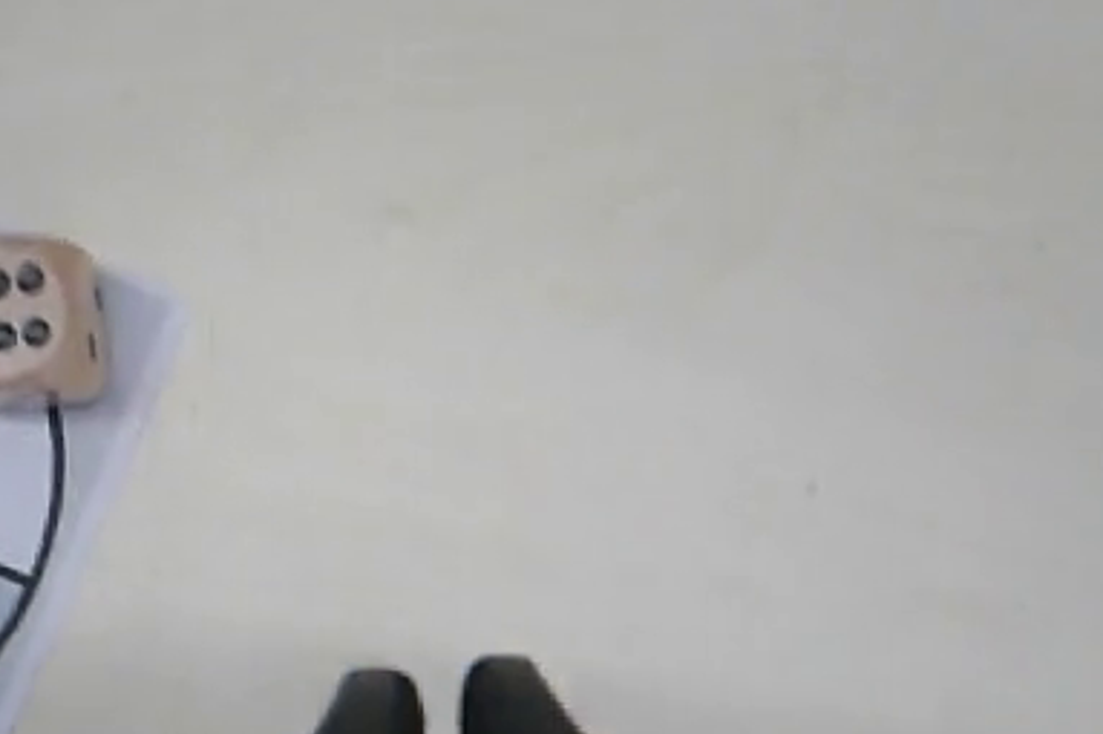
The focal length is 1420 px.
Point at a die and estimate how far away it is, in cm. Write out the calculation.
Position in the image: (12, 300)
Edges: (17, 237), (17, 404)
Apparent size = 404 - 237 = 167 px
Real size ≈ 3.1 cm
Distance from the camera = focal length × real size / apparent size = 1420 × 3.1 / 167 = 26.4 cm
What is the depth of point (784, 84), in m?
0.293
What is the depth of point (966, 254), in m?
0.291
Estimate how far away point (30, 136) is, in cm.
29.5
